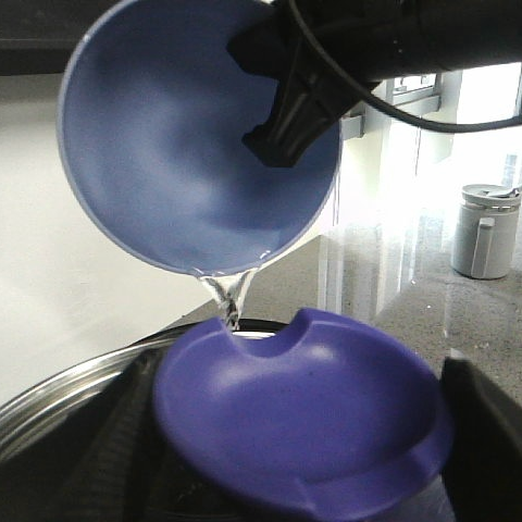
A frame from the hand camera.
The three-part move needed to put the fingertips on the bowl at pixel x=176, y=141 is 71 millimetres to the left, 16 millimetres up and 209 millimetres forward.
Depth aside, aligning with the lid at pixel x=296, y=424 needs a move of 2 millimetres to the left and 4 millimetres down.
